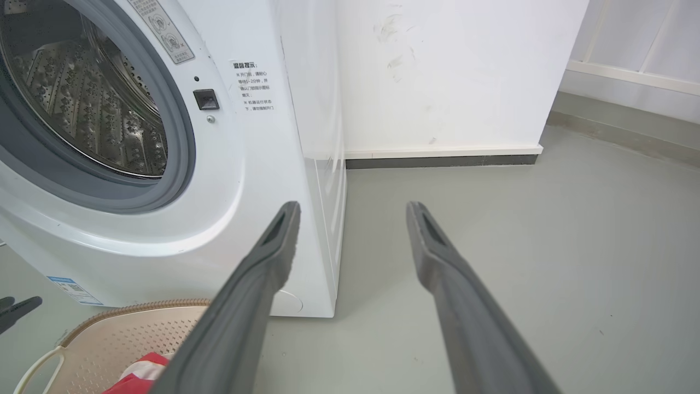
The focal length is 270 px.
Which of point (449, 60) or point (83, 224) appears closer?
point (83, 224)

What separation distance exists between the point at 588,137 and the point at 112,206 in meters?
1.521

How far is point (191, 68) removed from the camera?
0.272 metres

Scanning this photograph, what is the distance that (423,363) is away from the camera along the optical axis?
49.3 cm

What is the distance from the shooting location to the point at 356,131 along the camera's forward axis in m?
0.930

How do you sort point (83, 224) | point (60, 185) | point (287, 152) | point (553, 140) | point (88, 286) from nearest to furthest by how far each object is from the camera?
point (287, 152) < point (60, 185) < point (83, 224) < point (88, 286) < point (553, 140)

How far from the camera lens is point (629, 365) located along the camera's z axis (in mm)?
450

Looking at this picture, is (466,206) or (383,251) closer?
(383,251)

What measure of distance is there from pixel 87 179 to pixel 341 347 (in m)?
0.535

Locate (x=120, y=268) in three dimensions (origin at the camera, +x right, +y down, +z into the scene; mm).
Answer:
(-416, 139, 481)

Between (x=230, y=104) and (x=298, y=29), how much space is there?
0.114 m

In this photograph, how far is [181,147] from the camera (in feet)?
1.080

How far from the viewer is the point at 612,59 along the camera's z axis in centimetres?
104.2

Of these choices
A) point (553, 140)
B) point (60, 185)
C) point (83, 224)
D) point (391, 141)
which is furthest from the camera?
point (553, 140)

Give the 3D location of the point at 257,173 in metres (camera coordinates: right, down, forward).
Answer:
(-0.108, -0.023, 0.325)

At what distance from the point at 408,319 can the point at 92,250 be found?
0.603 m

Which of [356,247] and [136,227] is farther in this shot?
[356,247]

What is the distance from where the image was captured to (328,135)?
50.9cm

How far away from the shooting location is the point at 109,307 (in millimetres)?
623

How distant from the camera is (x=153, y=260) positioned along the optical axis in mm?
454

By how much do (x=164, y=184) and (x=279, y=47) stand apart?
10.16 inches

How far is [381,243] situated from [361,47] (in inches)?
21.97

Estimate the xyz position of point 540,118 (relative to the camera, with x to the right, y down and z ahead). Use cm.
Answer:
(63.0, -24.2, 86.5)
